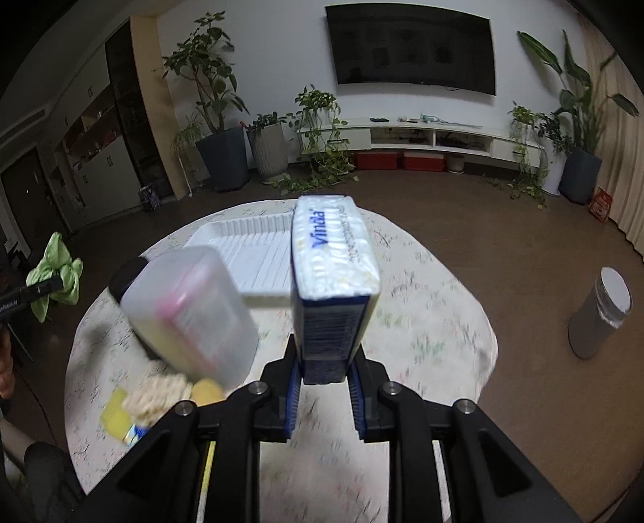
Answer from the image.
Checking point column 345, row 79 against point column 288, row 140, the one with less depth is point column 345, row 79.
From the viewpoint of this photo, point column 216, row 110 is 5ft away.
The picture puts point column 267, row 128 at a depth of 5ft.
